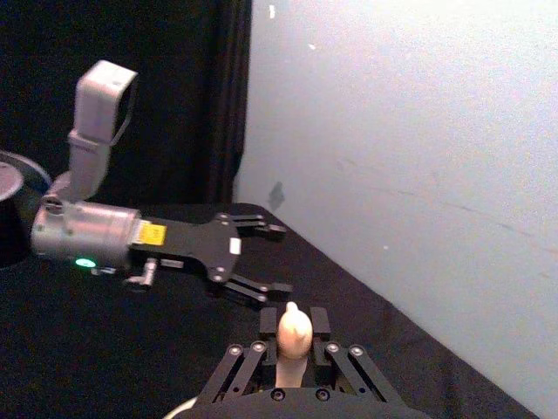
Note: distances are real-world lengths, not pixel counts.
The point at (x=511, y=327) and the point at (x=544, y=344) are 32 millimeters apart.
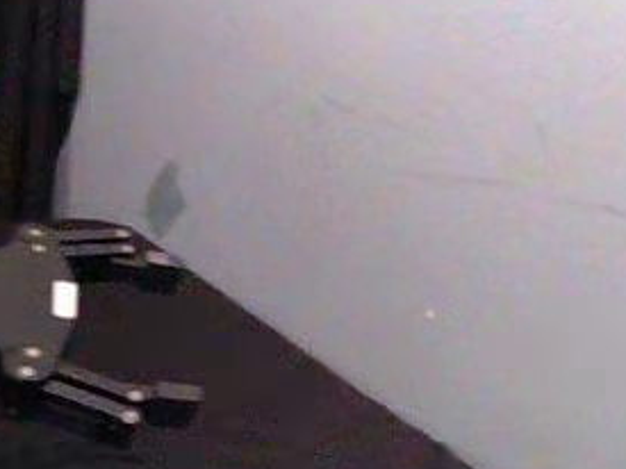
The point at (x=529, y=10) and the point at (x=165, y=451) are 326 millimeters apart.
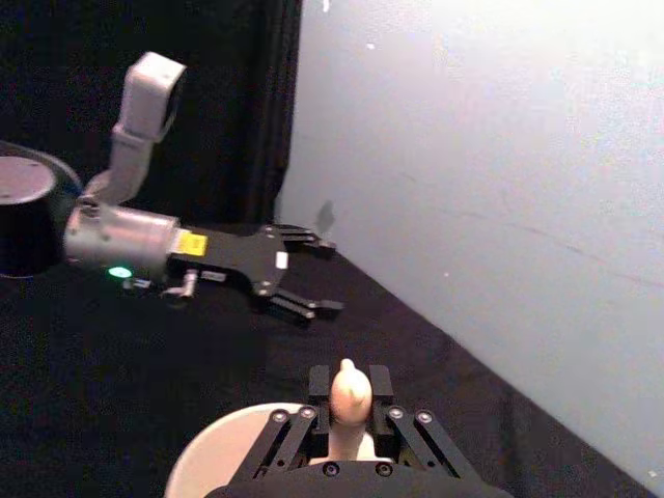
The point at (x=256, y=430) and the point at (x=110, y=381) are 187 millimeters apart.
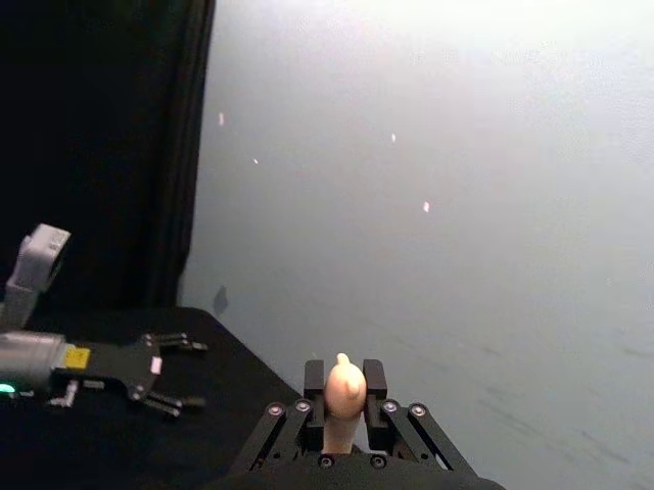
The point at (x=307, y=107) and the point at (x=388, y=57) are 184 millimeters apart.
